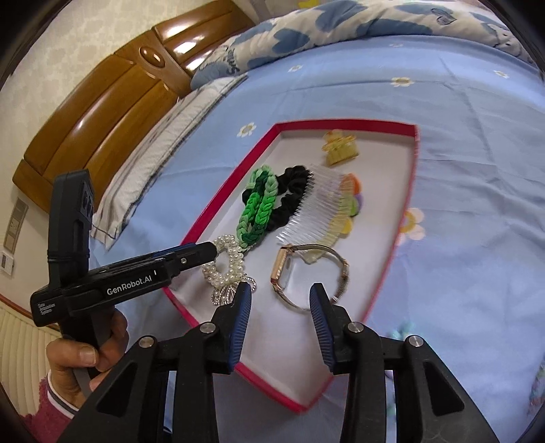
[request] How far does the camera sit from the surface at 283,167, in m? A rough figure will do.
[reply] ~0.27 m
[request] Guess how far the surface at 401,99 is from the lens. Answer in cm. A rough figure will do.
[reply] ~23 cm
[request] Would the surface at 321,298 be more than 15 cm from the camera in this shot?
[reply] no
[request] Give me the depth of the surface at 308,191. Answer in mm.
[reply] ~212 mm
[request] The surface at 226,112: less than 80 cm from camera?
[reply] yes
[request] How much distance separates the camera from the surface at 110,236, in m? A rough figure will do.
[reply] ~0.43 m
